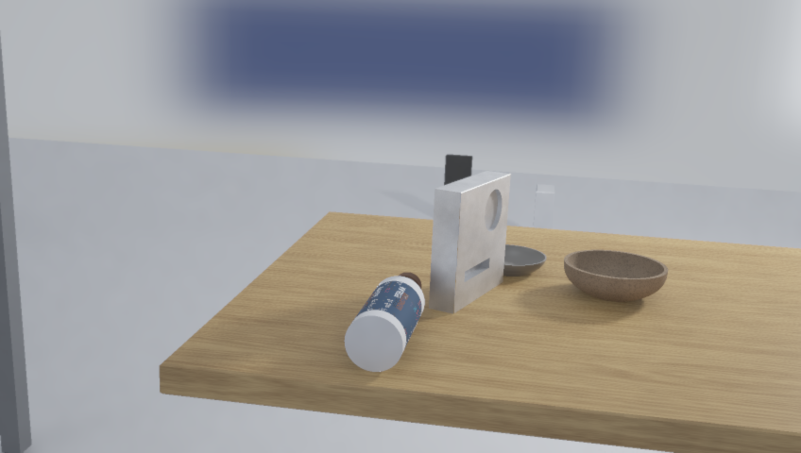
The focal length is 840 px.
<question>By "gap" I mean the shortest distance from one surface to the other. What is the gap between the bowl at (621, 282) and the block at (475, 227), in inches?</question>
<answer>2.7</answer>
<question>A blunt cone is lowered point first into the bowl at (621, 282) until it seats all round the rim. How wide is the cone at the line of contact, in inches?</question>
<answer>4.3</answer>
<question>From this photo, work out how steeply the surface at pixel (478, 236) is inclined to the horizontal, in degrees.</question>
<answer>90</answer>
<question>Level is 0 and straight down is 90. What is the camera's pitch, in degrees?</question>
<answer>14</answer>
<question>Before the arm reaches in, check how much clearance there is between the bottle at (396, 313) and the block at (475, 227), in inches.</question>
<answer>0.4</answer>
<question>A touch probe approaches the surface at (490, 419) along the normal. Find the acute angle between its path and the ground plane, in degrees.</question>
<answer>0</answer>
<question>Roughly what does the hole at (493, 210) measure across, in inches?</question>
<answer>1.9</answer>
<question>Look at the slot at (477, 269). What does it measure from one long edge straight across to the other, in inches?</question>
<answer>0.5</answer>
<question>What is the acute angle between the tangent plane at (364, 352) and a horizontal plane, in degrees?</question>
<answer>90</answer>
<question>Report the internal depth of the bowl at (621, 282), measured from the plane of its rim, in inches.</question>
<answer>1.3</answer>
